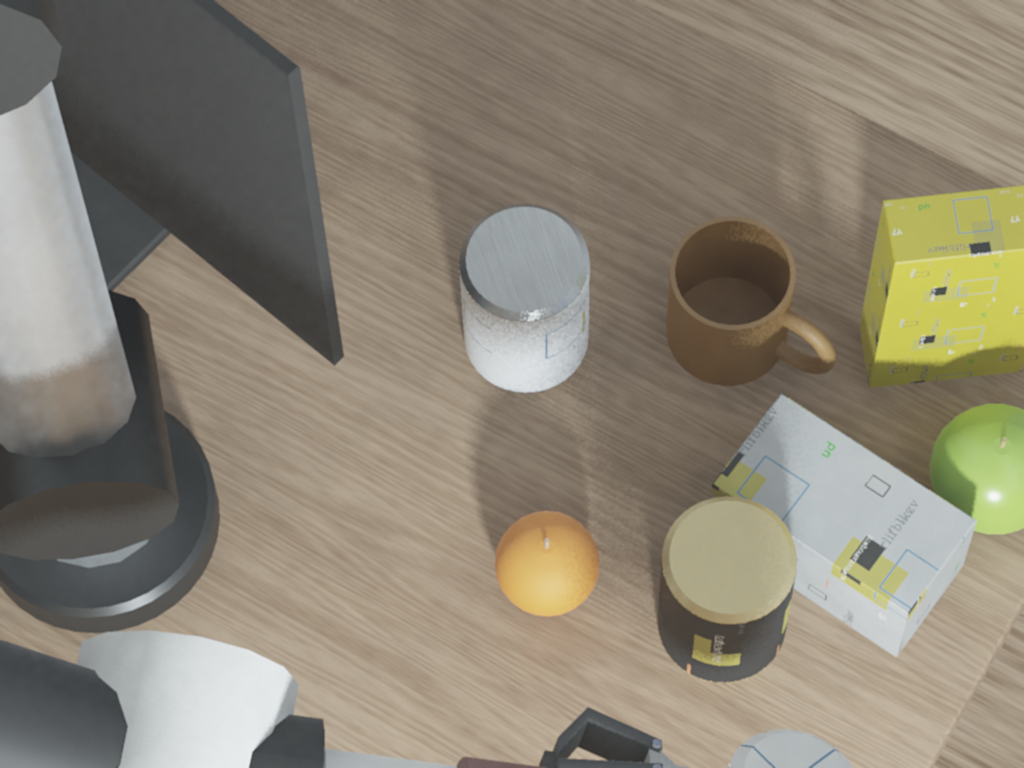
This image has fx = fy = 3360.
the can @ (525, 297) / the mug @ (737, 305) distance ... 0.17 metres
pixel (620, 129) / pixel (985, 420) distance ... 0.31 metres
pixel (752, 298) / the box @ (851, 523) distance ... 0.19 metres
